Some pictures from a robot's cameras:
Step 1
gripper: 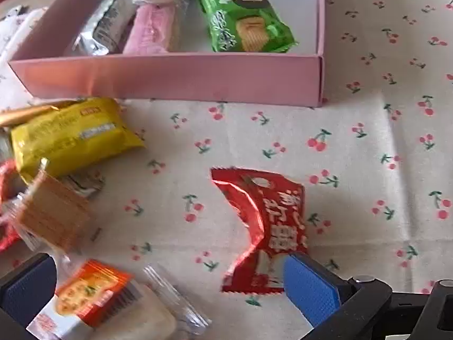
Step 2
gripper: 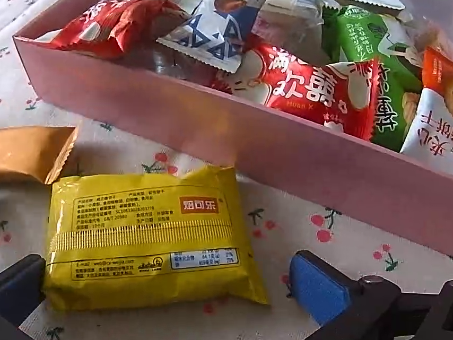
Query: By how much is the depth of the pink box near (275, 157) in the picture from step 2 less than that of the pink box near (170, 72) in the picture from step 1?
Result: 4.3 inches
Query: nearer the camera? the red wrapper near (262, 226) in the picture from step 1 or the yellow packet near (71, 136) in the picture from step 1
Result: the red wrapper
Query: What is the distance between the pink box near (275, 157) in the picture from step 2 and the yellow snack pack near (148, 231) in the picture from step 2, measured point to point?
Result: approx. 2.4 inches
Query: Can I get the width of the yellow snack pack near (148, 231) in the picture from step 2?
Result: approx. 2.0 inches
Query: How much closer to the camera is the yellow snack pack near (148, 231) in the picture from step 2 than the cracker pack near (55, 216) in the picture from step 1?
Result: 3.3 inches
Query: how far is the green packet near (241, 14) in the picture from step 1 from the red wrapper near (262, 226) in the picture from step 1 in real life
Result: approx. 6.3 inches
